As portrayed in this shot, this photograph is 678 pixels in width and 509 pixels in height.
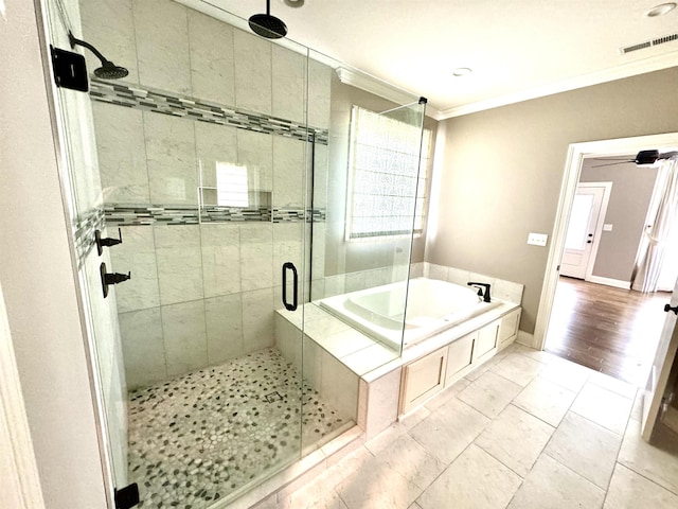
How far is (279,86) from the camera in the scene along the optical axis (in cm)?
215

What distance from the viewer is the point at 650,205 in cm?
459

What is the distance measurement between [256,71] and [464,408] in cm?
297

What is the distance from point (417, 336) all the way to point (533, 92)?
2651mm

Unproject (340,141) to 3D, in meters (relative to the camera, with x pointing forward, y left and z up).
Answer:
(2.54, -0.02, 1.08)

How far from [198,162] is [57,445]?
1.77 metres

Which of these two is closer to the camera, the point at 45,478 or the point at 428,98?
the point at 45,478

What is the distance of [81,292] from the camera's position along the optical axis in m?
0.68

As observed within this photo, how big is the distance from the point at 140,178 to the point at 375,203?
1.97 meters

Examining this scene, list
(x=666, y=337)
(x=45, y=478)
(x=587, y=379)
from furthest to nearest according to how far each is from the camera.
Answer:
(x=587, y=379) > (x=666, y=337) > (x=45, y=478)

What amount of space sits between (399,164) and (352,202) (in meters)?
0.59

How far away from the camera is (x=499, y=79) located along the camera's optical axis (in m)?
2.46

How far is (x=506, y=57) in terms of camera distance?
6.91ft

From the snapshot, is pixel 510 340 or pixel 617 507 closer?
pixel 617 507

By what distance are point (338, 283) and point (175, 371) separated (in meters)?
1.54

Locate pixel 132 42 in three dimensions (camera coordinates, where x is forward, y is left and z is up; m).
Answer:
(1.60, 1.24, 1.27)

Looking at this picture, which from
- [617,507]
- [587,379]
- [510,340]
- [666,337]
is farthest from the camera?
[510,340]

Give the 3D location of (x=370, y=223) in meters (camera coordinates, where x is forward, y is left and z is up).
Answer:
(2.81, -0.33, 0.33)

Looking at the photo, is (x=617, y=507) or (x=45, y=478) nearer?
(x=45, y=478)

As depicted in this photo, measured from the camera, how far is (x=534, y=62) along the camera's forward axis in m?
2.15

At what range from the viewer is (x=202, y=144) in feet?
6.27

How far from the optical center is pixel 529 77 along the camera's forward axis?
241cm

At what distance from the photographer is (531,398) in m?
2.08
